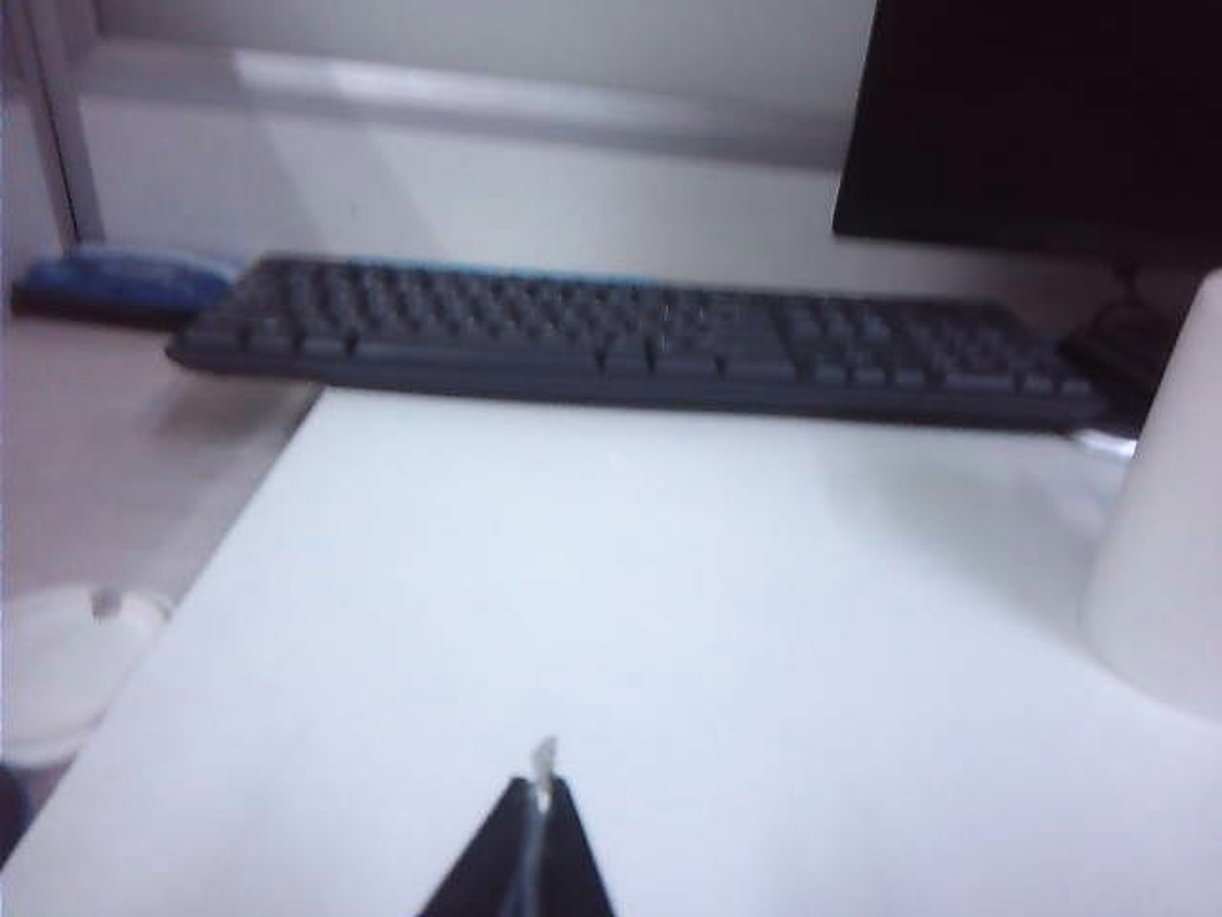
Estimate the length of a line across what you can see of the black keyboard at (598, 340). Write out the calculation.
Physical size ~ 43.5 cm
Opposite edges: (203, 313), (1085, 374)
Apparent size = sqrt((1085 - 203)**2 + (374 - 313)**2) = 884 px
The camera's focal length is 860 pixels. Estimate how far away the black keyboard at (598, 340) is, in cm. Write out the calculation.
Distance from the camera = focal length * physical size / apparent size = 860 * 43.5 / 884 = 42.3 cm
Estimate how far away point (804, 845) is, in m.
0.223
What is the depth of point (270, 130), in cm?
58.2
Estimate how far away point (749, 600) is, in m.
0.305
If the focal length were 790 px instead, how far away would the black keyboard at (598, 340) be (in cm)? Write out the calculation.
Distance from the camera = focal length * physical size / apparent size = 790 * 43.5 / 884 = 38.9 cm
